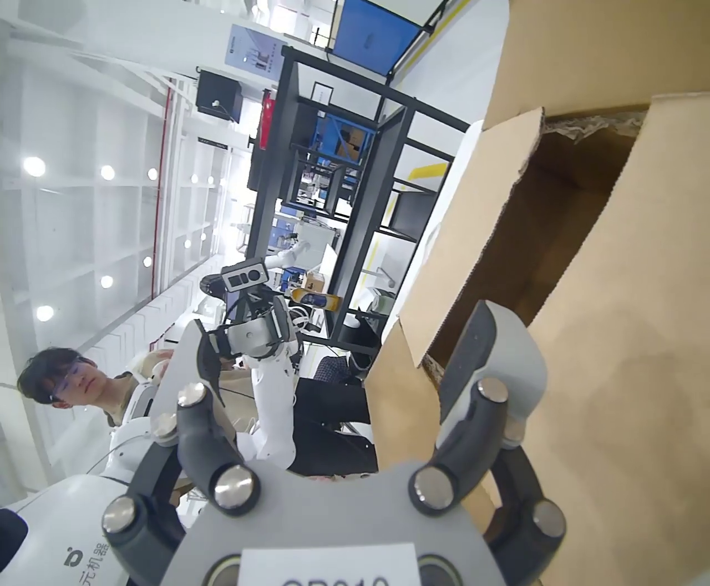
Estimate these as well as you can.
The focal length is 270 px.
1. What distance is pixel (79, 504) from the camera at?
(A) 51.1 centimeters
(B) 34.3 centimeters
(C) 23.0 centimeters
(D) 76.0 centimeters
B
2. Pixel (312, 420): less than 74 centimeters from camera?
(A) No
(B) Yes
A
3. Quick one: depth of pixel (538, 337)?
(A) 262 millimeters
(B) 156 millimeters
B
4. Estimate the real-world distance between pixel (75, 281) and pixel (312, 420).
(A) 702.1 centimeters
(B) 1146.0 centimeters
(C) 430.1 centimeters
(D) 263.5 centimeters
C
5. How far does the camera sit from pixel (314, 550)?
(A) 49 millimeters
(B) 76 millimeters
A
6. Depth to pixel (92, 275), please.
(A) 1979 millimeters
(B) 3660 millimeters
B
